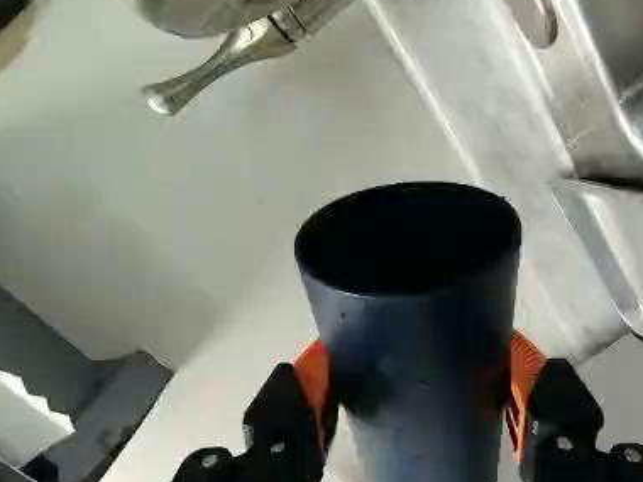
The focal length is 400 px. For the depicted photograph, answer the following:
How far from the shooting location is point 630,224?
0.340m

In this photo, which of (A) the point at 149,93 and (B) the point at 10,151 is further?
(B) the point at 10,151

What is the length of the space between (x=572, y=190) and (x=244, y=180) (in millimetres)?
356

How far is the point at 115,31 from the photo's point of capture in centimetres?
44.1

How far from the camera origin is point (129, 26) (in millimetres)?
438

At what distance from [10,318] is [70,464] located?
0.655 ft

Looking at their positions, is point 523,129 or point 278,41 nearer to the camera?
point 278,41

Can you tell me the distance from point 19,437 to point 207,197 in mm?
255

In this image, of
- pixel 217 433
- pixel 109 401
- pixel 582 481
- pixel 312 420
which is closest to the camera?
pixel 582 481

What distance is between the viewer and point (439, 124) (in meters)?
0.427

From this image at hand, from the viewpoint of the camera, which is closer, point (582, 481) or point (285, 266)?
point (582, 481)

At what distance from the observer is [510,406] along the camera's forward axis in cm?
14.4

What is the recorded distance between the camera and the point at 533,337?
19.75 inches

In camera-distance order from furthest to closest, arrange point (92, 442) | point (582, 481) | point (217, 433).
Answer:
point (217, 433) > point (92, 442) > point (582, 481)

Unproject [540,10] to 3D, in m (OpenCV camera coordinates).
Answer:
(0.164, -0.175, 0.291)

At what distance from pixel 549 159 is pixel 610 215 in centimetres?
8.8

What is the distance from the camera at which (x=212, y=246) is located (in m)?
0.494

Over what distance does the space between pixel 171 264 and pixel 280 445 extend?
41.0 cm

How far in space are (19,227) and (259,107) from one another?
0.918 ft

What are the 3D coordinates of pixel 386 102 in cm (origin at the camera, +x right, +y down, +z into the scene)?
(7.0, -14.5, 43.7)

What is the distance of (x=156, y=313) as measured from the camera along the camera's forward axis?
0.522 m

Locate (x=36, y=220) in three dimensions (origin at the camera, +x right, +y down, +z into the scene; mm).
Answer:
(-286, -17, 499)

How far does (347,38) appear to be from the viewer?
42.4cm
